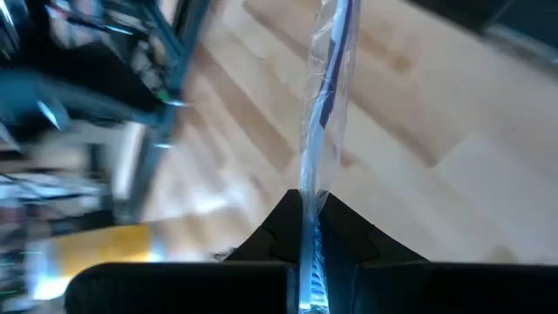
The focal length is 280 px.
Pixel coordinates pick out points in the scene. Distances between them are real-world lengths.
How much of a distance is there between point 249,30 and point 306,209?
1.157ft

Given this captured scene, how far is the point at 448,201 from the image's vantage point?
0.219 m

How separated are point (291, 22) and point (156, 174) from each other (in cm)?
46.3

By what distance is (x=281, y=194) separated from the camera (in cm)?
35.0

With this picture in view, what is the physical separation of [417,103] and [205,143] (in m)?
0.342

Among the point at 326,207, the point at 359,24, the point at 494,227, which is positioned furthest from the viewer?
the point at 359,24

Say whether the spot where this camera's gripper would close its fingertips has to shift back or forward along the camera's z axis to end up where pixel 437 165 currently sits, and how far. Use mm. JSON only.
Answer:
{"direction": "forward", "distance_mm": 115}

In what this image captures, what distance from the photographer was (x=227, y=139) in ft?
1.406

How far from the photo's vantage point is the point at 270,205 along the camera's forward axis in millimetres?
365

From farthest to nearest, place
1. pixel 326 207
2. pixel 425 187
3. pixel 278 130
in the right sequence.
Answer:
pixel 278 130 > pixel 425 187 > pixel 326 207

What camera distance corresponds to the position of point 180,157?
54.4 cm

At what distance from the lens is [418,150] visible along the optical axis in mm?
234

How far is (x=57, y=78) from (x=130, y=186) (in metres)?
0.627

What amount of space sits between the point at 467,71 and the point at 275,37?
222mm

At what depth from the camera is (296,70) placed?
327 millimetres

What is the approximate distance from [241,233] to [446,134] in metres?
0.295

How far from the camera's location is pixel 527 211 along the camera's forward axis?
0.186 metres

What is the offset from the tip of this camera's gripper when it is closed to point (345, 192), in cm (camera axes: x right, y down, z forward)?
(5.5, 1.4, 17.6)

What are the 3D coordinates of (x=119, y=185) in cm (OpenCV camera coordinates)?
(-43.5, 7.0, 75.6)

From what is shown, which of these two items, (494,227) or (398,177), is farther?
(398,177)

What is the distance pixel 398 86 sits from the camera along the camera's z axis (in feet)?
0.801

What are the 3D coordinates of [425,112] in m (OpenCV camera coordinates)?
(0.118, -0.038, 0.230)

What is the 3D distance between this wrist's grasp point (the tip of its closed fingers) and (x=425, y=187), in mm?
163

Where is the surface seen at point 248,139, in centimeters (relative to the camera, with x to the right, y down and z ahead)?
(-4.5, -2.8, 39.2)

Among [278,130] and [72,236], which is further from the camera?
[72,236]

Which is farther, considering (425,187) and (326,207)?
(425,187)

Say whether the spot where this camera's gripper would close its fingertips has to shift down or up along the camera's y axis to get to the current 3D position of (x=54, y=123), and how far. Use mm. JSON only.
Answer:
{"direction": "up", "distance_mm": 42}
